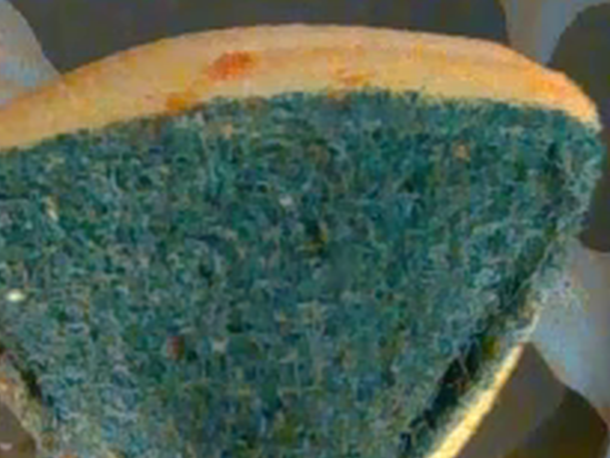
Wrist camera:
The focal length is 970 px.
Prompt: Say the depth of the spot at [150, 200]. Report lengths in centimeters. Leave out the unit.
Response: 7.6

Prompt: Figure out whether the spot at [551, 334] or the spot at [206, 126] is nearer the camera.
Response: spot at [206, 126]

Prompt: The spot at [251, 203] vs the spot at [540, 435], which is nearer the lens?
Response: spot at [251, 203]

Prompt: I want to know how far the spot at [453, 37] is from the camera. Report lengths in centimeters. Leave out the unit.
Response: 14.3

